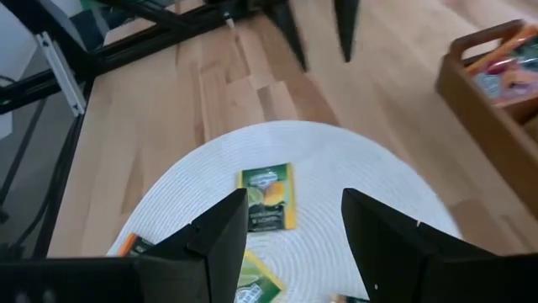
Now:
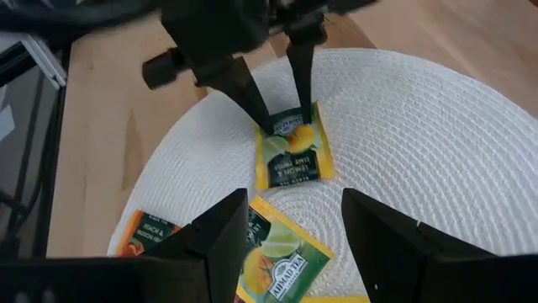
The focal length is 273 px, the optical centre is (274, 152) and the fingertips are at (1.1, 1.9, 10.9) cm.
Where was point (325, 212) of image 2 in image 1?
[283, 253]
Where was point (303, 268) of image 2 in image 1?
[259, 296]
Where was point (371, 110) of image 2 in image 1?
[330, 176]
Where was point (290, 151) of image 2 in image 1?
[263, 203]
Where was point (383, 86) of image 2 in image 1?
[341, 158]
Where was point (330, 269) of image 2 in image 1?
[280, 299]
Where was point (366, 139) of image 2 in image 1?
[323, 199]
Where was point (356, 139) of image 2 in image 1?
[316, 198]
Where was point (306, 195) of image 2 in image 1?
[270, 238]
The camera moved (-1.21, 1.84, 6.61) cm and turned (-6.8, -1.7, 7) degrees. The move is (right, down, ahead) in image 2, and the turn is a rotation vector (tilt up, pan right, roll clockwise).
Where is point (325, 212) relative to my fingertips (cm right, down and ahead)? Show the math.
Same point in image 1: (283, 253)
Lens distortion: small
Corrected for the turn = (283, 253) rotated by (6.8, 1.7, -7) degrees = (301, 216)
Disparity in x = 301 - 325 = -24 px
Pixels from centre = 301 - 274 = 27 px
Depth = (focal length * move right - pixels from centre * move ahead) / disparity = (273 * (-1.21) - 27 * 6.61) / (-24) = (-330.33 - 178.47) / (-24) = -508.8 / (-24) = 21.2 cm
Right of the camera = (x - centre x) * depth / focal length = (325 - 274) * 21.2 / 273 = 4.0 cm
Down from the camera = (y - centre y) * depth / focal length = (212 - 152) * 21.2 / 273 = 4.7 cm
Offset = (right, down, depth) - fingertips = (4.0, 4.7, 21.2) - (1.1, 1.9, 10.9) = (2.9, 2.8, 10.3) cm
Would the fingertips close on that exact spot? no
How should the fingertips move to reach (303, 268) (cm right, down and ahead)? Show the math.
Same point in image 1: (259, 296)
Lens distortion: small
Corrected for the turn = (259, 296) rotated by (6.8, 1.7, -7) degrees = (282, 257)
Disparity in x = 282 - 303 = -21 px
Pixels from centre = 282 - 274 = 8 px
Depth = (focal length * move right - pixels from centre * move ahead) / disparity = (273 * (-1.21) - 8 * 6.61) / (-21) = (-330.33 - 52.88) / (-21) = -383.21 / (-21) = 18.2 cm
Right of the camera = (x - centre x) * depth / focal length = (303 - 274) * 18.2 / 273 = 1.9 cm
Down from the camera = (y - centre y) * depth / focal length = (268 - 152) * 18.2 / 273 = 7.7 cm
Offset = (right, down, depth) - fingertips = (1.9, 7.7, 18.2) - (1.1, 1.9, 10.9) = (0.8, 5.8, 7.3) cm
Would the fingertips close on that exact spot? no
